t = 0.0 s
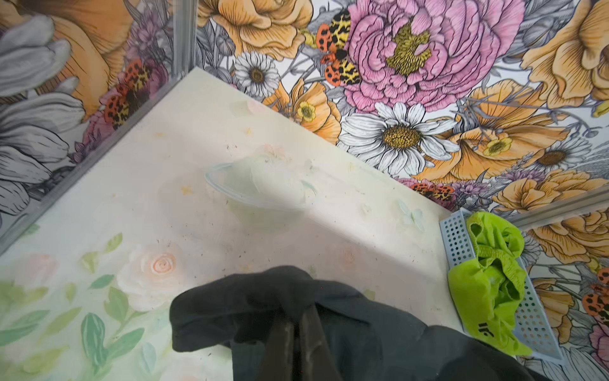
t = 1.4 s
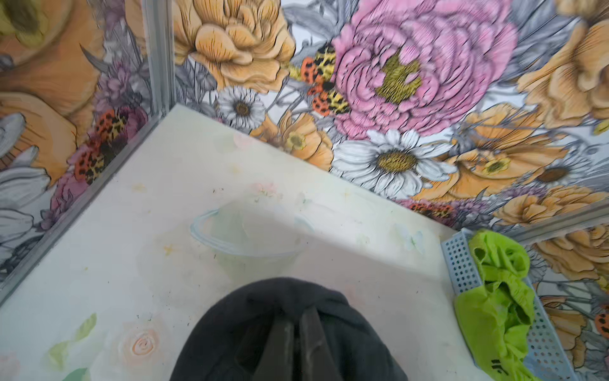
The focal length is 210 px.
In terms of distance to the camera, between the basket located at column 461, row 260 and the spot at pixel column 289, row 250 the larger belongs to the basket located at column 461, row 260.
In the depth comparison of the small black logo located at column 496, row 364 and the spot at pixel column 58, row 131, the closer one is the spot at pixel column 58, row 131.
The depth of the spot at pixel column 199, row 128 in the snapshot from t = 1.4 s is 56 cm.
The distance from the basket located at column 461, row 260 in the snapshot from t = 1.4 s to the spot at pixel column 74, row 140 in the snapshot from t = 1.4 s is 94 cm.
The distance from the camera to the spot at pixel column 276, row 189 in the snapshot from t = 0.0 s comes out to 52 cm.
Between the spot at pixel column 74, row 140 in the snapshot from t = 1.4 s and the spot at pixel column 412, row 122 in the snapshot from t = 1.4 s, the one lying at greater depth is the spot at pixel column 412, row 122 in the snapshot from t = 1.4 s.
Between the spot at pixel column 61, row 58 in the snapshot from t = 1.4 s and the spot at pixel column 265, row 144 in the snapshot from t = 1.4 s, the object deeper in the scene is the spot at pixel column 265, row 144 in the snapshot from t = 1.4 s.
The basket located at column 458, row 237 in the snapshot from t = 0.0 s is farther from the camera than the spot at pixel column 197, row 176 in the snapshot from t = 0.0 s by 20 cm.
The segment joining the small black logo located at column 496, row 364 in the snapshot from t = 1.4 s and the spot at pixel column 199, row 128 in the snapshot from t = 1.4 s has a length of 87 cm.
